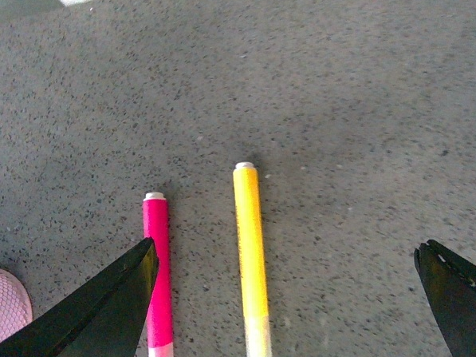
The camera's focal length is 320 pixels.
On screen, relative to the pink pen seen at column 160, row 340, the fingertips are higher.
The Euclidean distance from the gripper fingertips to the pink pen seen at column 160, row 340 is 13 cm.
